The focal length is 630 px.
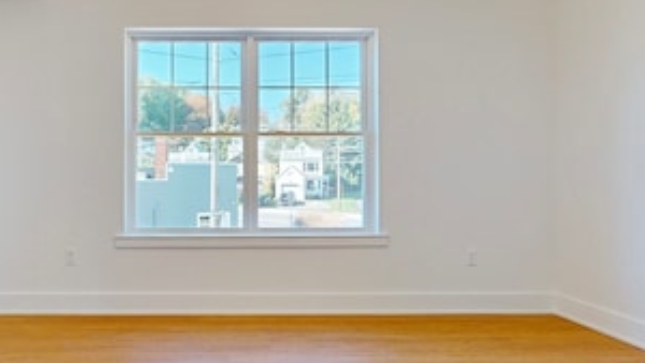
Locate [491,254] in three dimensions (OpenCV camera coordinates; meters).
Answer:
(1.13, 0.51, 4.71)

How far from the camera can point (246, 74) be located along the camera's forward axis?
4.49 m

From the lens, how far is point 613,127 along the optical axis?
419cm

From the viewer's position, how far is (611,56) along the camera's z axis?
13.8ft

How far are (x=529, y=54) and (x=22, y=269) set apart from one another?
3.85m

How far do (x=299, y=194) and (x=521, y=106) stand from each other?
5.43 feet

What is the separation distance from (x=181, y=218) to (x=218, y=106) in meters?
0.85

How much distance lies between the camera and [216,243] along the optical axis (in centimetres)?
434

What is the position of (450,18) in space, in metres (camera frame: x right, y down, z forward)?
(0.86, -1.15, 4.64)

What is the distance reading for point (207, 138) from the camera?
4.45 meters

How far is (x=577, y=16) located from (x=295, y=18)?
1836 mm

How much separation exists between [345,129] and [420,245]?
0.97 meters

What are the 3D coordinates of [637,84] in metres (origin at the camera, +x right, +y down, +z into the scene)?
(1.74, -0.56, 3.99)

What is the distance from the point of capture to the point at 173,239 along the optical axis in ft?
14.0

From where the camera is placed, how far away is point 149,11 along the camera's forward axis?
4.21 metres

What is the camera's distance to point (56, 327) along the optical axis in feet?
12.3

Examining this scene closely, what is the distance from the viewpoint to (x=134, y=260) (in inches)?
167

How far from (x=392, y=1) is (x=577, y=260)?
214 centimetres
